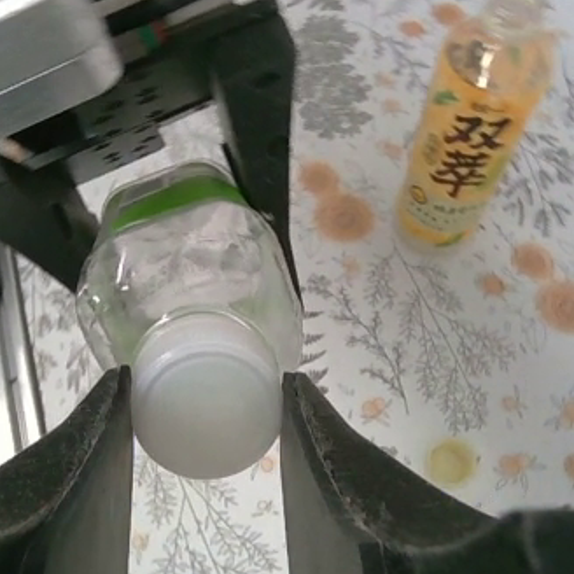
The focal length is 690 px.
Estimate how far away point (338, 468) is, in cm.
9.1
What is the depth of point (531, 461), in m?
0.447
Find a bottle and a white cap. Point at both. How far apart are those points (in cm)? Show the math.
Bottle: pixel (188, 298), depth: about 17.6 cm
White cap: pixel (207, 396), depth: about 14.7 cm
Offset in the image plane: about 2.2 cm
Depth offset = 17.6 - 14.7 = 2.9 cm
Distance = sqrt(offset in the image plane^2 + depth offset^2) = sqrt(2.2^2 + 2.9^2) = 3.6 cm
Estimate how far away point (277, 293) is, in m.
0.189
